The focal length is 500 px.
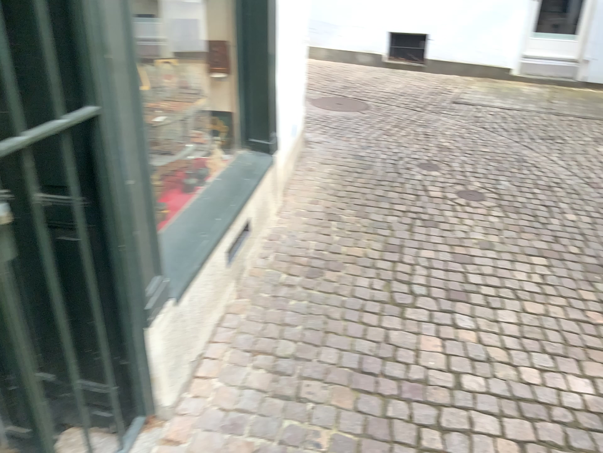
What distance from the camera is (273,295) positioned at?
2.45 meters

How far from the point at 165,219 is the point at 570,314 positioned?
6.50ft

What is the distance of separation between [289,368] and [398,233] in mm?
1391

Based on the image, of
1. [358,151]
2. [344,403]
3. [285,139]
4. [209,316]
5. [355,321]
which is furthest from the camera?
[358,151]

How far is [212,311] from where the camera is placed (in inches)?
84.9

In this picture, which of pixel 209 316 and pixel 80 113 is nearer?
pixel 80 113

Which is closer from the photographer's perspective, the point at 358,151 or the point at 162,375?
the point at 162,375

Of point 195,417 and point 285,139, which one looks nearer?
point 195,417

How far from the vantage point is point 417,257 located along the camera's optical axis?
2.86 m

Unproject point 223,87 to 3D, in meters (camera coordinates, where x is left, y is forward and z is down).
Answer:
(0.43, 2.94, -0.82)

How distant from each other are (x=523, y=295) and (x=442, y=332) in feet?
2.00

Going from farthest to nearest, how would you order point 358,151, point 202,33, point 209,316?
point 358,151, point 202,33, point 209,316

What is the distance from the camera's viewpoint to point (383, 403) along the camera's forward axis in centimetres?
187

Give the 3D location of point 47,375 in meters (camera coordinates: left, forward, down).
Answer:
(0.88, 1.77, 0.52)

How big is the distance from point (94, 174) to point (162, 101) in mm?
1330

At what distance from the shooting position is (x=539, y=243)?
10.2ft

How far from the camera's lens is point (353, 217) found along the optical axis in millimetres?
3293

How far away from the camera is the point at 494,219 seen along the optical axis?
11.1 feet

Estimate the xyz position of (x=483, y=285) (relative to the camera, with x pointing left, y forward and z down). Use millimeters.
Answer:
(-977, 2635, 307)

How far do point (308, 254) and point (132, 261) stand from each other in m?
1.48

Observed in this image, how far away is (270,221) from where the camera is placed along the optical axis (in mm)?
3137

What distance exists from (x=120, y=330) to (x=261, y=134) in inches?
68.4

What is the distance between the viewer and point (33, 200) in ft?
4.78
